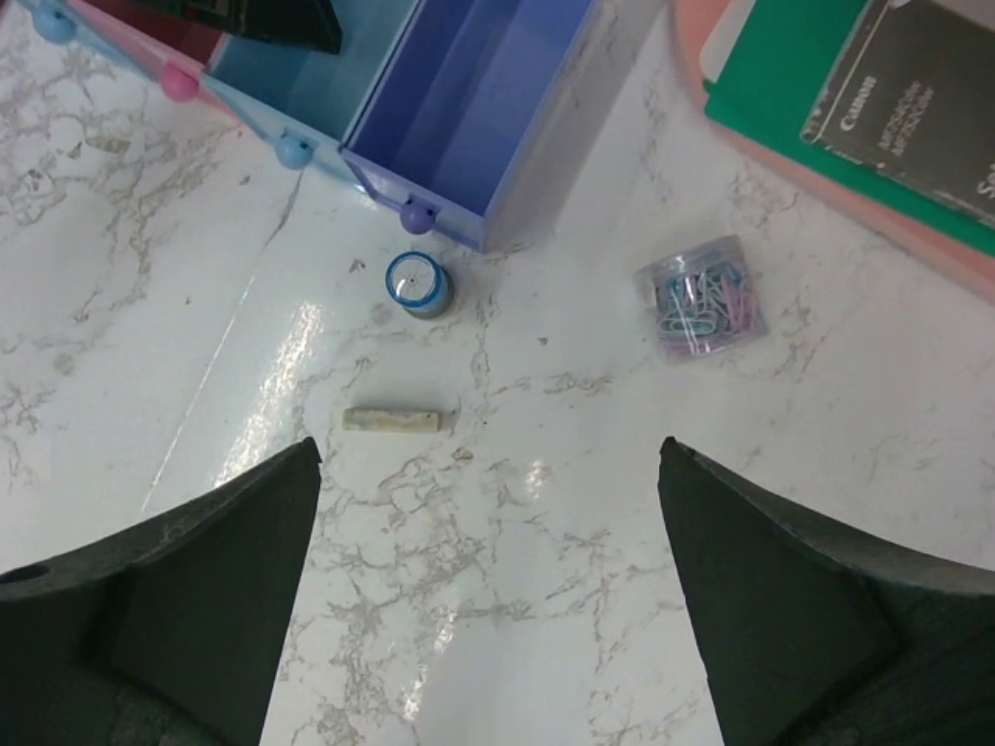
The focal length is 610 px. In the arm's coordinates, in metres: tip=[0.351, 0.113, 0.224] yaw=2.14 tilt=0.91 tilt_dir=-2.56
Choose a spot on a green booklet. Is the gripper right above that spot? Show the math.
Green booklet: at (765, 92)
Where the gripper would land: (494, 423)
Gap right in the image ≈ 0.146 m
Gap up in the image ≈ 0.177 m
Image right, in the arm's axes = (cos(yaw), sin(yaw)) = (cos(2.14), sin(2.14)) = (-0.539, 0.842)
Image up, in the arm's axes = (-sin(yaw), cos(yaw)) = (-0.842, -0.539)
Move = gap right × image right + gap up × image up = 0.146 × (-0.539, 0.842) + 0.177 × (-0.842, -0.539) = (-0.228, 0.028) m
Target = tip + move = (0.351, 0.113) + (-0.228, 0.028) = (0.123, 0.141) m
Length of the move = √((-0.228)² + 0.028²) = 0.230 m
Lined up (within 0.02 m)? 0.230 ≥ 0.02, so no
